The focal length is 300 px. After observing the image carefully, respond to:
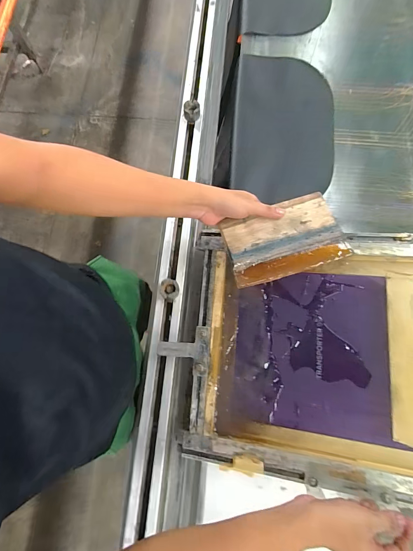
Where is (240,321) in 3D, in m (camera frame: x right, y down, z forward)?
(0.061, 0.083, 0.557)

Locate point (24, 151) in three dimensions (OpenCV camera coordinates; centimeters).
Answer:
(-21.4, -14.6, 34.1)

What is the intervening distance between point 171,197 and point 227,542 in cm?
43.1

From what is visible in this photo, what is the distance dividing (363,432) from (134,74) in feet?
6.136

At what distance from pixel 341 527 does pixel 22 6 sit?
102.20 inches

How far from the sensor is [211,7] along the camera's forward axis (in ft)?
2.450

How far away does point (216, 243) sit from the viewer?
573 millimetres

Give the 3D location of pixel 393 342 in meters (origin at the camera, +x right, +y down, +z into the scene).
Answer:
(0.297, 0.105, 0.503)

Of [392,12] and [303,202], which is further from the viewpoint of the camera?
[392,12]

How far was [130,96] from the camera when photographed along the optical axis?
1.644 meters

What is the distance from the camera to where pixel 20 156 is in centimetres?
33.6

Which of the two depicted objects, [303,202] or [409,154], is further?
[409,154]

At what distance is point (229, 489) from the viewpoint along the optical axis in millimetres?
538

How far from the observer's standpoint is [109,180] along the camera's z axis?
1.349 ft

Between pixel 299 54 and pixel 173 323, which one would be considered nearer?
pixel 173 323

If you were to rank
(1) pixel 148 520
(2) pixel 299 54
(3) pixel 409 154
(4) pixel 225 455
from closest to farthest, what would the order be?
(1) pixel 148 520 → (4) pixel 225 455 → (3) pixel 409 154 → (2) pixel 299 54

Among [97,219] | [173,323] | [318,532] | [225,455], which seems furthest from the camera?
[97,219]

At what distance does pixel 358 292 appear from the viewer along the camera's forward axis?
53.0 centimetres

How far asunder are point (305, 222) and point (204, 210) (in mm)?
166

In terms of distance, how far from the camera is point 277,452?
488mm

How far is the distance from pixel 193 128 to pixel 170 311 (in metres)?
0.419

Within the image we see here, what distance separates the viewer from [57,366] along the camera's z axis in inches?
11.43

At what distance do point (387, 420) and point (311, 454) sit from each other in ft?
0.415
